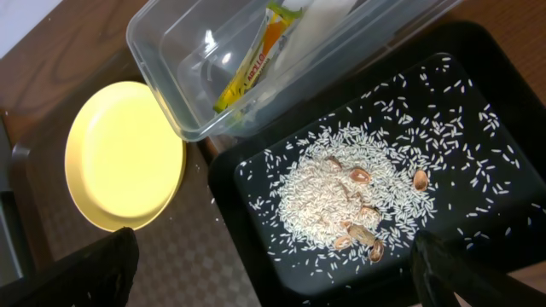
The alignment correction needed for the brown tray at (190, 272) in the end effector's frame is 9.3 cm to the left and 18.7 cm down.
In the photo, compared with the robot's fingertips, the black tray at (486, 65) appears higher.
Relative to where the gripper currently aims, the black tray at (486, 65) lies 18.4 cm to the right and 4.2 cm up.
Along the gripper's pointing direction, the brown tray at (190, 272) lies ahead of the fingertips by 15.9 cm.
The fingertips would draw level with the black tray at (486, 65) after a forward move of 17.4 cm.
